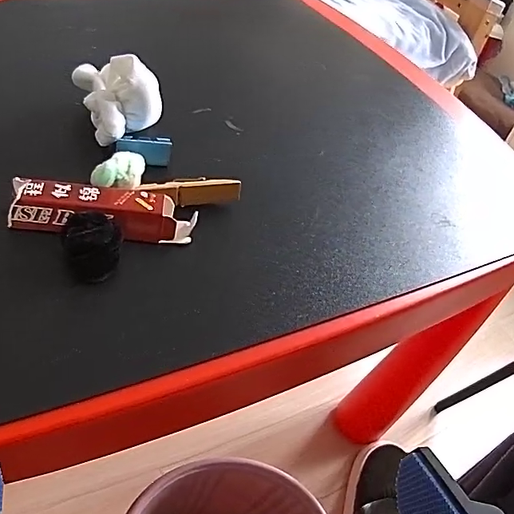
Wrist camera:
Turning the camera which way, left or right, would fail to move the red carton at column 41, row 205 toward the centre of the frame?
right
Sorting the image centre and the black pompom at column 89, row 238 by x ascending, which comes first, the object or the centre?
the object
